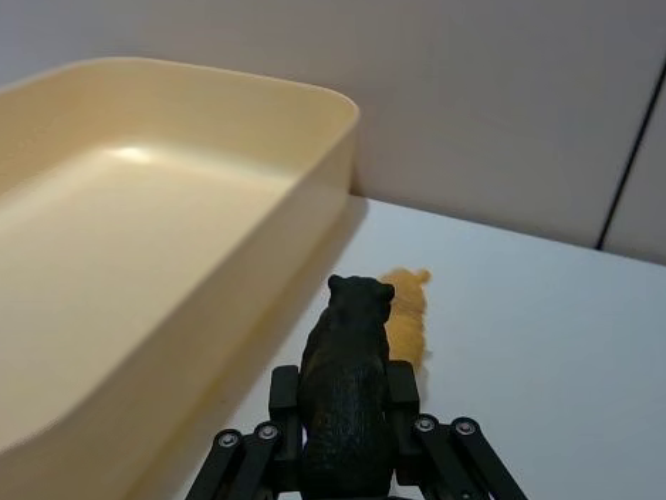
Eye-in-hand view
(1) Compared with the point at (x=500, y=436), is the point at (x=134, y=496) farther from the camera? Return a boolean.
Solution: false
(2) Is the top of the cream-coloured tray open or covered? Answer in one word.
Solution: Open
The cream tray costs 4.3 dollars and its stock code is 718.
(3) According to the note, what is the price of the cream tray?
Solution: The cream tray costs 4.3 dollars.
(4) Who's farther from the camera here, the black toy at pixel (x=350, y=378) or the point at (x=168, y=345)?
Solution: In terms of distance to the camera, between the black toy at pixel (x=350, y=378) and the point at (x=168, y=345) the larger belongs to the point at (x=168, y=345).
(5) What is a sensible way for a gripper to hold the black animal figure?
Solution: Grip it gently but firmly on both sides of its body.
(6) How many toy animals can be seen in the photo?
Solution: Two toy animals
